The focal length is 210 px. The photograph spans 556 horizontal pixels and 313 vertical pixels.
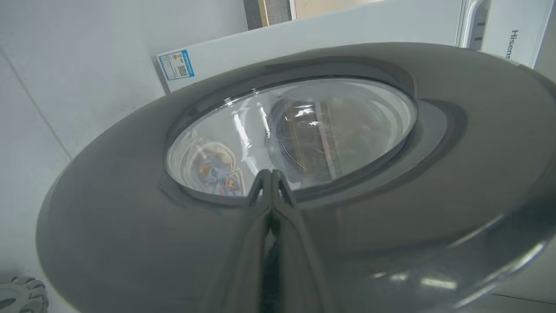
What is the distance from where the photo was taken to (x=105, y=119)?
0.543 metres

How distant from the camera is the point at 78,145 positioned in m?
0.493

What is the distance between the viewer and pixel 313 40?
41.5 centimetres

